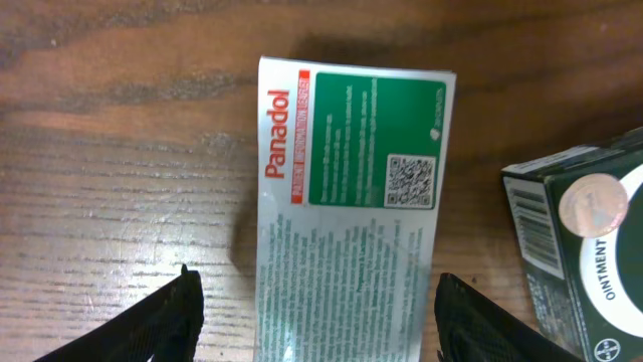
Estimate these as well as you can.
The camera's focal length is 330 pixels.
left or right from the jaws to the dark green Zam-Buk box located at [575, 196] = right
Wrist image vertical direction from the gripper's centerline for the dark green Zam-Buk box = up
the dark green Zam-Buk box approach-axis distance ahead of gripper = 0.8 centimeters
